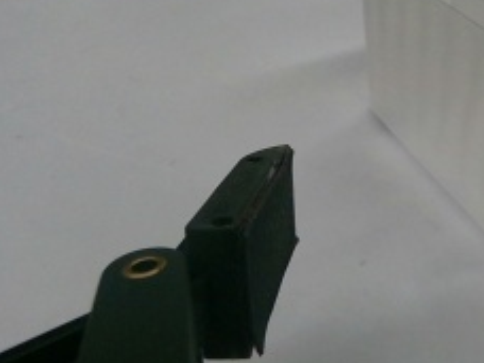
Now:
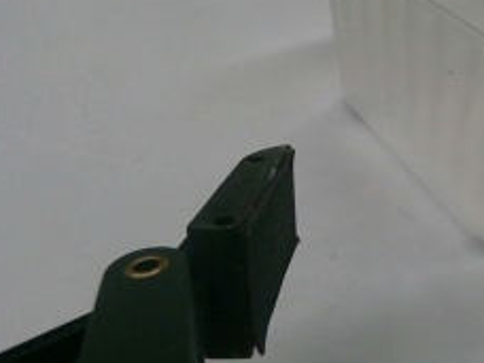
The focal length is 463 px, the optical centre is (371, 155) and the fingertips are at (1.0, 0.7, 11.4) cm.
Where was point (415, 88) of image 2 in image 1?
[447, 101]
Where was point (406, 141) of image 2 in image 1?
[434, 152]
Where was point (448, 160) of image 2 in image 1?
[478, 171]
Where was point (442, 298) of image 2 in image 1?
[467, 305]
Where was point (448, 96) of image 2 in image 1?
[481, 109]
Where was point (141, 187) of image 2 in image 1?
[176, 190]
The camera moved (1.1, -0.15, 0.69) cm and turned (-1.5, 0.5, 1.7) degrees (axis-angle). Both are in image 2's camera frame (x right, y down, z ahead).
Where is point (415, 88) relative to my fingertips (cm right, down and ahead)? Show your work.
Match in image 1: (447, 101)
Lens distortion: small
Corrected for the turn = (447, 101) rotated by (1.5, -0.5, -1.7) degrees = (441, 87)
Shift in x = 441 - 415 = 26 px
Pixels from centre = 441 - 371 = 70 px
Depth = (focal length * move right - pixels from centre * move ahead) / shift = (463 * 1.1 - 70 * 0.69) / 26 = (509.3 - 48.3) / 26 = 461 / 26 = 17.7 cm
Right of the camera = (x - centre x) * depth / focal length = (415 - 371) * 17.7 / 463 = 1.7 cm
Down from the camera = (y - centre y) * depth / focal length = (88 - 155) * 17.7 / 463 = -2.6 cm
Offset = (right, down, depth) - fingertips = (1.7, -2.6, 17.7) - (1.0, 0.7, 11.4) = (0.7, -3.3, 6.3) cm
Between the fingers? no
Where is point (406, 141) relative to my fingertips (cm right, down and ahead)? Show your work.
Match in image 1: (434, 152)
Lens distortion: small
Corrected for the turn = (434, 152) rotated by (1.5, -0.5, -1.7) degrees = (430, 138)
Shift in x = 430 - 406 = 24 px
Pixels from centre = 430 - 371 = 59 px
Depth = (focal length * move right - pixels from centre * move ahead) / shift = (463 * 1.1 - 59 * 0.69) / 24 = (509.3 - 40.71) / 24 = 468.59 / 24 = 19.5 cm
Right of the camera = (x - centre x) * depth / focal length = (406 - 371) * 19.5 / 463 = 1.5 cm
Down from the camera = (y - centre y) * depth / focal length = (141 - 155) * 19.5 / 463 = -0.6 cm
Offset = (right, down, depth) - fingertips = (1.5, -0.6, 19.5) - (1.0, 0.7, 11.4) = (0.5, -1.3, 8.1) cm
Between the fingers? no
